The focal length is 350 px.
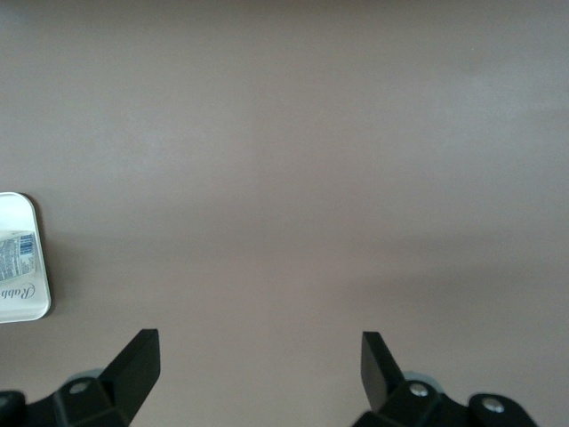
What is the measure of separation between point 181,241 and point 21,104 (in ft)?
1.11

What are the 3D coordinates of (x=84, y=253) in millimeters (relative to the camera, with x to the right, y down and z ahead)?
(-343, 66, 581)

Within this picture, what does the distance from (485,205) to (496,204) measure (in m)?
0.02

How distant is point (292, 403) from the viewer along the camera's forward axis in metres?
0.61

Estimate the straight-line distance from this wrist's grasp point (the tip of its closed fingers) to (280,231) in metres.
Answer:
0.41

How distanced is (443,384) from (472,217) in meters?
0.30

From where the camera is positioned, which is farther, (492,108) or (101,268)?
(101,268)

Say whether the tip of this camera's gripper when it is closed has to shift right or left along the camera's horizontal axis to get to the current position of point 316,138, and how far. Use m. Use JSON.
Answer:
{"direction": "right", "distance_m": 0.058}

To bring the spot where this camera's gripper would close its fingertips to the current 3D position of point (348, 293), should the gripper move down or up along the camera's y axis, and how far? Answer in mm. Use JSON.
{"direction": "down", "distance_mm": 73}

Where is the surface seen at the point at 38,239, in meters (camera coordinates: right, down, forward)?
(-0.416, 0.042, 0.571)

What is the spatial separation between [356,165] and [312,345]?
1.036ft

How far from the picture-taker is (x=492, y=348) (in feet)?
1.94

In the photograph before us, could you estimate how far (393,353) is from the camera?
0.59 m

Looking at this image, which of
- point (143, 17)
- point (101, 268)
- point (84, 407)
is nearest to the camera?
point (84, 407)

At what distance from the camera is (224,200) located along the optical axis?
568 millimetres

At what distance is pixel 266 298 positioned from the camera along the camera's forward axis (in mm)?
586

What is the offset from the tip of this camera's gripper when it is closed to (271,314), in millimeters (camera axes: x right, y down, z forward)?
(-15, 111, 426)

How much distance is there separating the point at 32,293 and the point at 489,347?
0.79 metres

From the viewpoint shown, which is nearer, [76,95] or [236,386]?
[76,95]

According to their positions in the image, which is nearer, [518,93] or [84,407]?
[84,407]

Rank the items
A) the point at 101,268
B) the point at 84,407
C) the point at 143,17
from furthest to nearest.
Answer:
the point at 101,268, the point at 143,17, the point at 84,407

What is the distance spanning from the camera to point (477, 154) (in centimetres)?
55.4

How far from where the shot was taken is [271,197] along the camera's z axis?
1.857 ft

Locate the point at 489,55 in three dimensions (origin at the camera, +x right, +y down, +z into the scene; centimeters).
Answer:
(31.9, -25.1, 53.6)

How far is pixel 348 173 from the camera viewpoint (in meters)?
0.56

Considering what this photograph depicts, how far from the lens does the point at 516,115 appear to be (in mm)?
546

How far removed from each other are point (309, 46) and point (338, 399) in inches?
23.57
